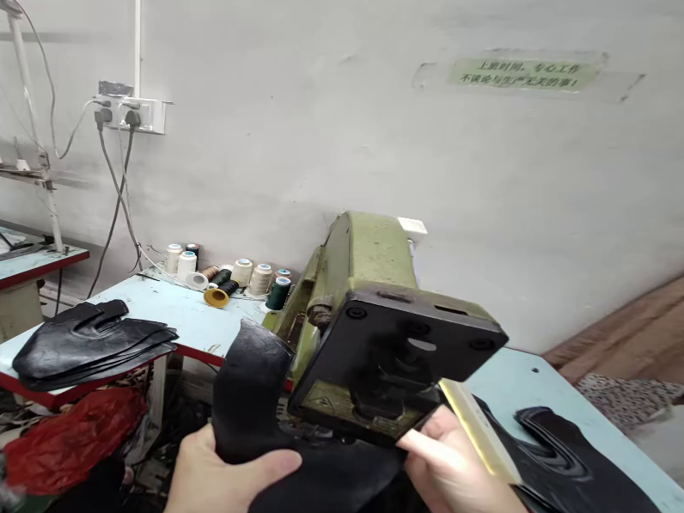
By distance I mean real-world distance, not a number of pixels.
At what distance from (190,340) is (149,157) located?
2.015 feet

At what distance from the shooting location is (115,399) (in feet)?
2.337

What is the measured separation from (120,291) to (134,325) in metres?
0.194

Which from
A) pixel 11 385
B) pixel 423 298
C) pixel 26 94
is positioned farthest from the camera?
pixel 26 94

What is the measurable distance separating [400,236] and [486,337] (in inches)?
7.27

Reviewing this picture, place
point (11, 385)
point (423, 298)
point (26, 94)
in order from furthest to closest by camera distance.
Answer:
point (26, 94)
point (11, 385)
point (423, 298)

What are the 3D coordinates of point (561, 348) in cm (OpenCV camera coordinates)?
(47.1, 28.4, 87.2)

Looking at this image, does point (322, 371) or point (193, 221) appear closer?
point (322, 371)

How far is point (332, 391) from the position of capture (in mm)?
198

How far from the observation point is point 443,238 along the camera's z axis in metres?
0.722

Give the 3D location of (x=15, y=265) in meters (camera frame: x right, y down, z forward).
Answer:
(-0.802, 0.036, 0.443)

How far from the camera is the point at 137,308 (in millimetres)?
491

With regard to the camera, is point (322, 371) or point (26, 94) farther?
point (26, 94)

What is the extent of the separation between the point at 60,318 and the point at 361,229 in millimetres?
565

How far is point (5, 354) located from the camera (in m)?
0.273

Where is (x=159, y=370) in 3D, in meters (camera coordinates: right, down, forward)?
(-0.494, 0.439, 0.649)

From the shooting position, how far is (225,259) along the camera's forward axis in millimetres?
715

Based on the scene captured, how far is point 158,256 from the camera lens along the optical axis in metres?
0.723

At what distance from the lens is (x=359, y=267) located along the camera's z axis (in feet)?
0.854

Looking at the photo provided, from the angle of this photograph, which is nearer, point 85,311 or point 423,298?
point 423,298

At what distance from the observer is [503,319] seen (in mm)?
832

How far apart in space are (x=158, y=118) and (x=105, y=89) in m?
0.180

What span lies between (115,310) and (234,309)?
26.9 centimetres
